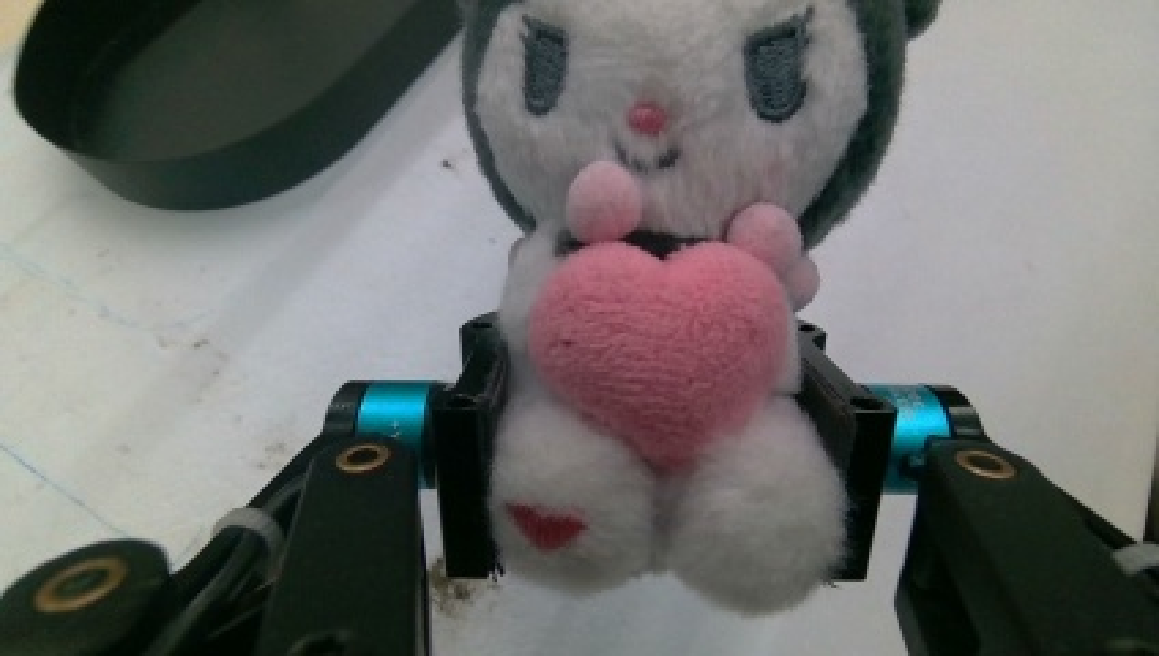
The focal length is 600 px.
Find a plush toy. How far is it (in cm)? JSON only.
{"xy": [682, 118], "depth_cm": 6.1}
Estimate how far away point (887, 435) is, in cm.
7.6
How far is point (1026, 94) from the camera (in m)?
0.242
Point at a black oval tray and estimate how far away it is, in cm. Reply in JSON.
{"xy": [203, 99], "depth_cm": 26.8}
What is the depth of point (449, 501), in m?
0.078
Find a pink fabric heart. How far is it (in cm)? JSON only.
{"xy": [657, 334], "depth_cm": 5.5}
